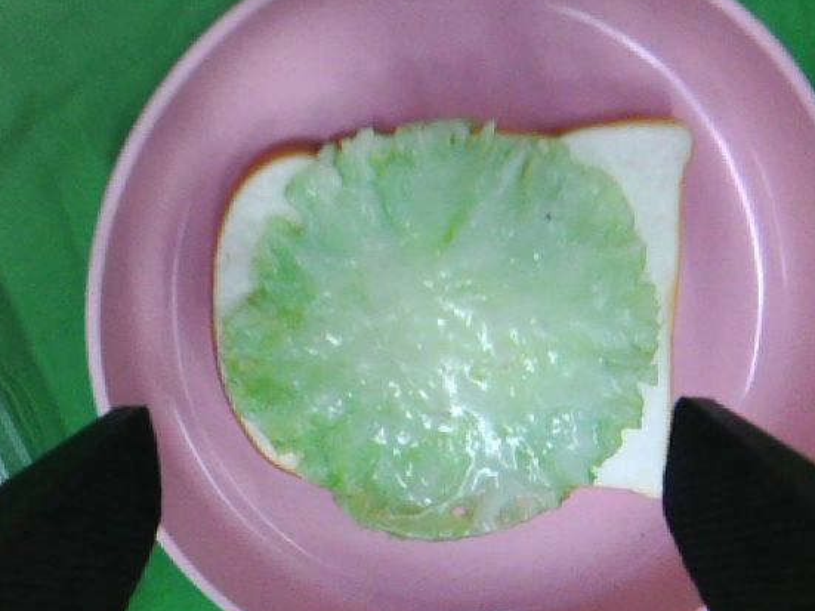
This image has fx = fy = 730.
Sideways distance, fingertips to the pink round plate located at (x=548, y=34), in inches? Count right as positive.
1.6

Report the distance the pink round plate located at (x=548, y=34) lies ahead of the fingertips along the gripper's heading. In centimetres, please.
11.1

